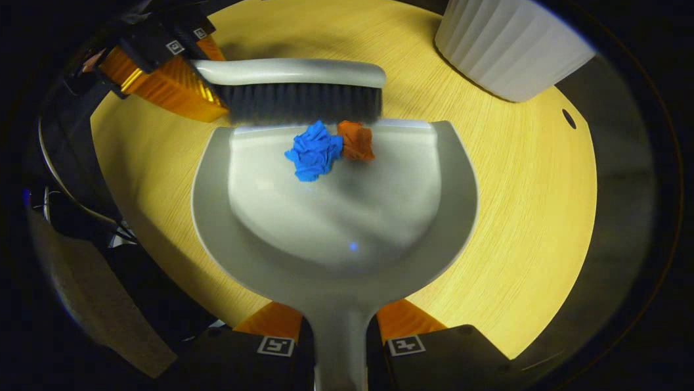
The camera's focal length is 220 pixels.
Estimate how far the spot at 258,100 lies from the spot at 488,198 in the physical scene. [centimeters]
22.5 centimeters
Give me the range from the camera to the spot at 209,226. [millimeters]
128 millimeters
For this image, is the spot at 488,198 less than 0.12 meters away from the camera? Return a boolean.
False
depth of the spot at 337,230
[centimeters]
16.0 centimeters
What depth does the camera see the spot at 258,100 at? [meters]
0.131 meters
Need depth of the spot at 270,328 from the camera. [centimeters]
8.2 centimeters
